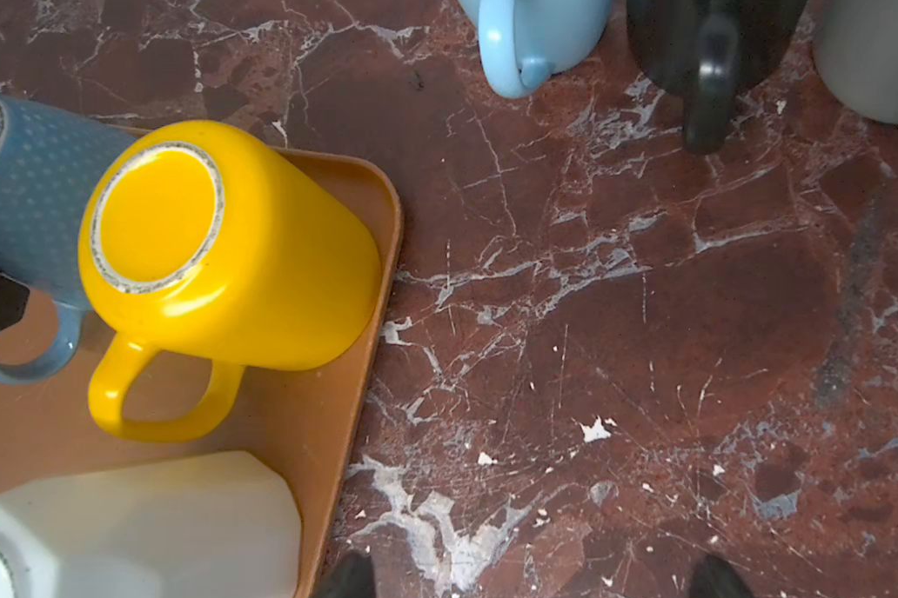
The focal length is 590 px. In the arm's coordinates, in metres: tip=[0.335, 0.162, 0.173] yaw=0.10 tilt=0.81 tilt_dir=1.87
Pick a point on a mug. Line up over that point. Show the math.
Mug: at (8, 182)
Going straight down, the gripper lands at: (595, 503)
Error right in the picture ≈ -0.201 m
Error up in the picture ≈ 0.109 m
Picture right, in the arm's axes = (cos(yaw), sin(yaw)) = (cos(0.10), sin(0.10)) = (0.995, 0.100)
Picture up, in the arm's axes = (-sin(yaw), cos(yaw)) = (-0.100, 0.995)
Move = error right × picture right + error up × picture up = -0.201 × (0.995, 0.100) + 0.109 × (-0.100, 0.995) = (-0.211, 0.088) m
Goal = tip + move = (0.335, 0.162) + (-0.211, 0.088) = (0.124, 0.250) m
Length of the move = √((-0.211)² + 0.088²) = 0.229 m
Already lined up (within 0.02 m)? 0.229 ≥ 0.02, so no
